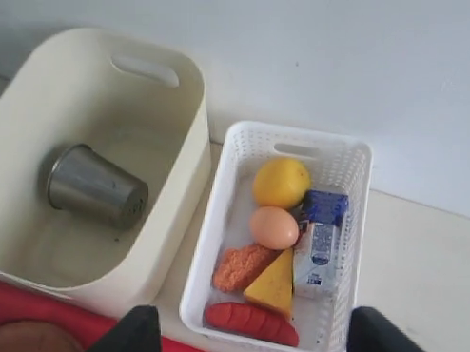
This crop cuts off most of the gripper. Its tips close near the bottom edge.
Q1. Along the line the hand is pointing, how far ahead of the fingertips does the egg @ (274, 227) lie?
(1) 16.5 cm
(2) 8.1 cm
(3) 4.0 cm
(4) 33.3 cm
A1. (4) 33.3 cm

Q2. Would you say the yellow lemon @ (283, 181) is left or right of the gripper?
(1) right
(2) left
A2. (1) right

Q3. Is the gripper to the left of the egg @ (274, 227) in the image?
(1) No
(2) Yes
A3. (2) Yes

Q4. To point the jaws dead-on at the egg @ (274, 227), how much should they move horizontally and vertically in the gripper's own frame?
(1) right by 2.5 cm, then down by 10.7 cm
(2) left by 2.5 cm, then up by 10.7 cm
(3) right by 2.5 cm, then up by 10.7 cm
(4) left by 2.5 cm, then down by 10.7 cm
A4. (1) right by 2.5 cm, then down by 10.7 cm

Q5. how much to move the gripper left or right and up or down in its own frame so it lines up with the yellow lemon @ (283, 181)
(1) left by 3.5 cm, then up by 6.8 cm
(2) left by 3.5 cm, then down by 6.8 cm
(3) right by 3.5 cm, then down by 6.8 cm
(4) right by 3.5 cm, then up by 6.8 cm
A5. (3) right by 3.5 cm, then down by 6.8 cm

